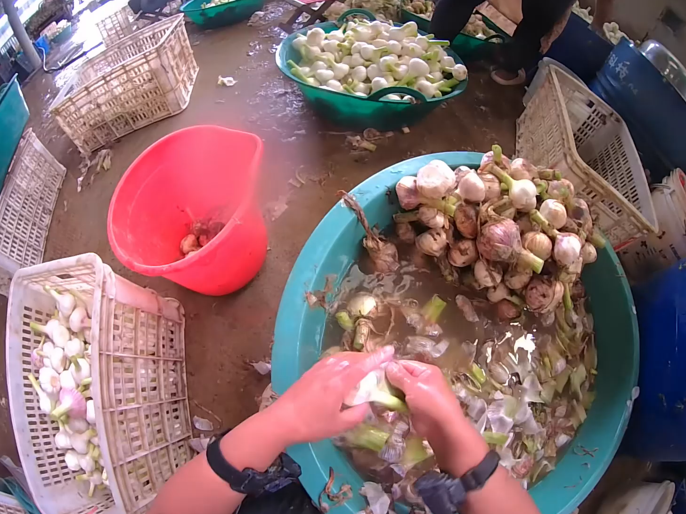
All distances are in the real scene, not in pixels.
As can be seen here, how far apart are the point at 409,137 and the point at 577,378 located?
0.773 meters

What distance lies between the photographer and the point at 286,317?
371 mm

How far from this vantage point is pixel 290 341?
0.357 meters

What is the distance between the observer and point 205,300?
58.0 centimetres

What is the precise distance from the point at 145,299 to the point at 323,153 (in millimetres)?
553

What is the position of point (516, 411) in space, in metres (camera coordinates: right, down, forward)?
(0.326, 0.286, 0.413)

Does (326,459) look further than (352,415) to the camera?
Yes

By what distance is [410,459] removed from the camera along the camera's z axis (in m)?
0.392

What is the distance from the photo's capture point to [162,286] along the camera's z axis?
58.8 centimetres

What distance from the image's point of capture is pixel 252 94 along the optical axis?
32.54 inches

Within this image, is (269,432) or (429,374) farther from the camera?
(429,374)

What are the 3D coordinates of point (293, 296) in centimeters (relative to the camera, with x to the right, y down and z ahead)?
(-6.6, 5.3, 38.3)

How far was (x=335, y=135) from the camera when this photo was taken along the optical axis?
2.521 feet

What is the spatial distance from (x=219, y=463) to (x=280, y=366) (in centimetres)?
15.2

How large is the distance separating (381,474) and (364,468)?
0.032 meters

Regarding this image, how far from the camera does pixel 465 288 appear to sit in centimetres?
50.7

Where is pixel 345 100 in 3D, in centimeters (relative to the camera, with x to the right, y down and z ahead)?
(0.5, -38.6, 63.9)

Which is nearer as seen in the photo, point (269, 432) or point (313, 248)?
point (269, 432)

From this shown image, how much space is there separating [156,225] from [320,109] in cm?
50.7

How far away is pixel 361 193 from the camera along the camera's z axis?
1.467 feet

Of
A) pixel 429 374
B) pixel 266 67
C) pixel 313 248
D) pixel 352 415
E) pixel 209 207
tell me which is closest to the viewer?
pixel 352 415

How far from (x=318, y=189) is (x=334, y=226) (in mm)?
295

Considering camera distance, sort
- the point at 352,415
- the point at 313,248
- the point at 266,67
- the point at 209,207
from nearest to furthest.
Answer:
the point at 352,415, the point at 313,248, the point at 209,207, the point at 266,67
